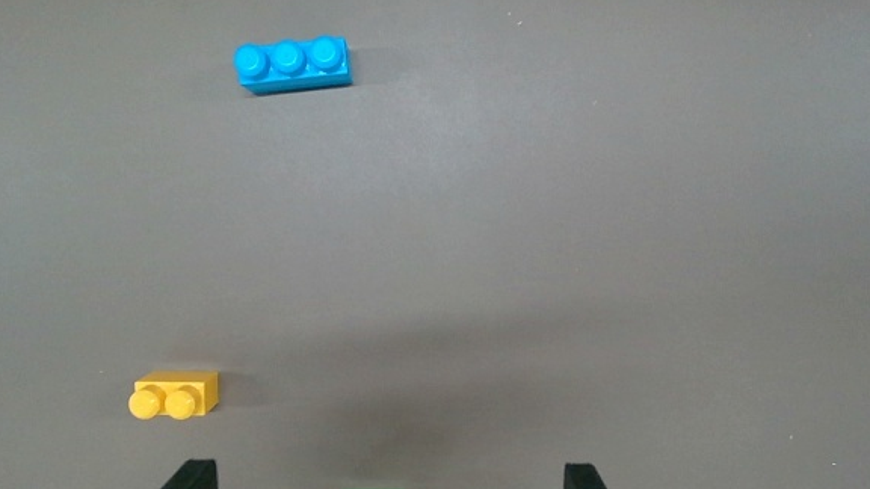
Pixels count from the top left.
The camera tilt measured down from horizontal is 86 deg.
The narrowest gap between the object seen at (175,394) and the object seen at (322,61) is 10.1 inches.
